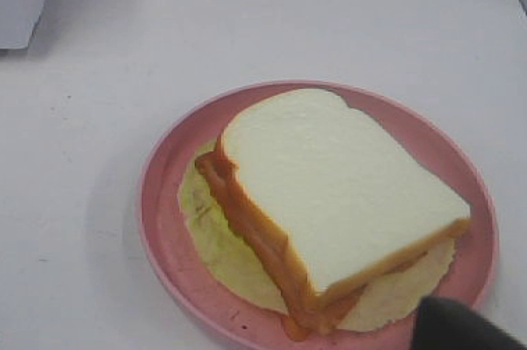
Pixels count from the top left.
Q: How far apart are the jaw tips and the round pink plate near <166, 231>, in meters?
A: 0.300
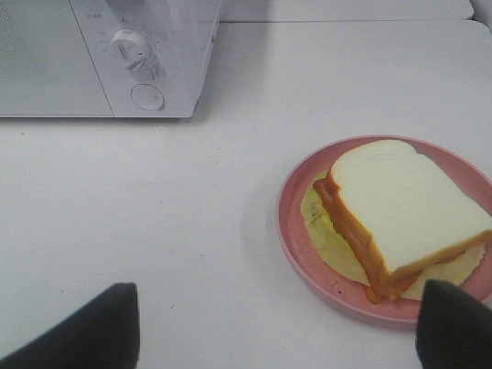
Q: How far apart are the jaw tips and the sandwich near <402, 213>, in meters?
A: 0.285
